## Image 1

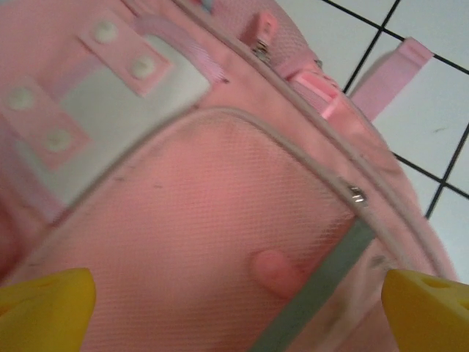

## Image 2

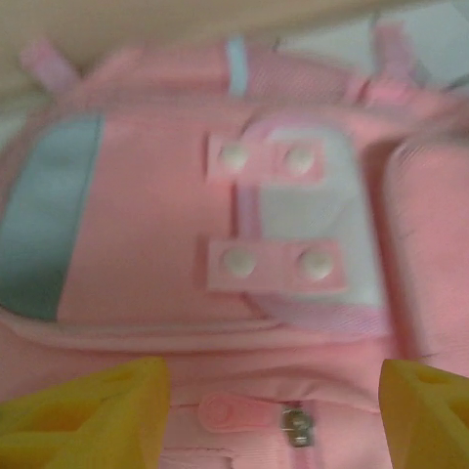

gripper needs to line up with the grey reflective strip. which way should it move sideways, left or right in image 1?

right

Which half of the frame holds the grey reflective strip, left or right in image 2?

left

